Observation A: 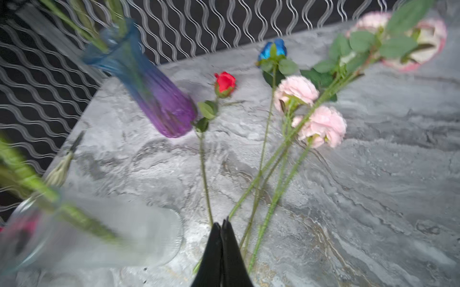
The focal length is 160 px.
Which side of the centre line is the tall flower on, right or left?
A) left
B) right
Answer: B
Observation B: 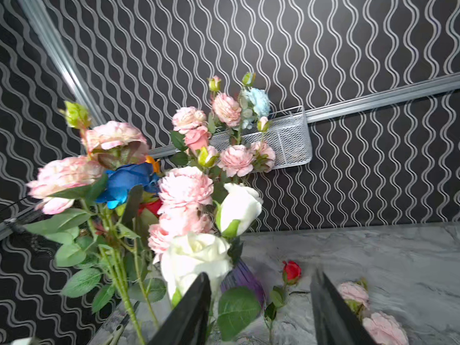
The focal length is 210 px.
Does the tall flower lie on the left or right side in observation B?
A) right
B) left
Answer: B
